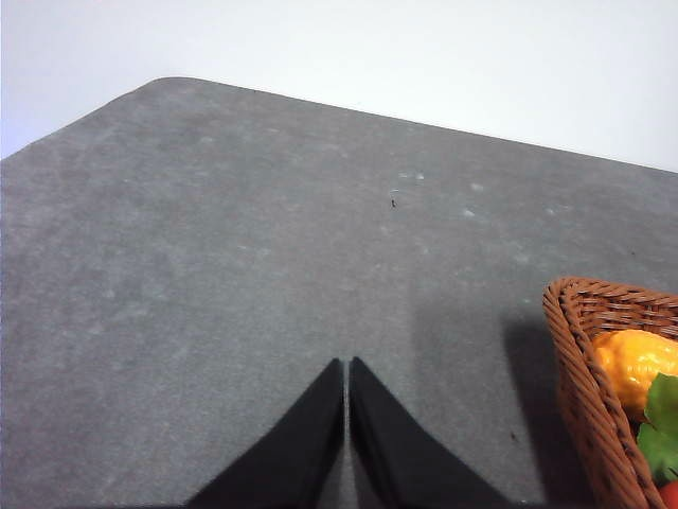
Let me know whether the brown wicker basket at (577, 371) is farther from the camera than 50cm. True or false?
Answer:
False
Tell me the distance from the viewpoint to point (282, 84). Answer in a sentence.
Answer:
Its depth is about 72.6cm.
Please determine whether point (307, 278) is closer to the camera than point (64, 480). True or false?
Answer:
False
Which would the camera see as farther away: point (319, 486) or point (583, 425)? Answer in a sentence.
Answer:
Point (583, 425) lies farther out.
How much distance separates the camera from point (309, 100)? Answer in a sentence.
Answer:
Its depth is about 73.6cm.
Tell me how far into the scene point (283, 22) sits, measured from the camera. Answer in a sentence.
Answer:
Its depth is about 68.0cm.
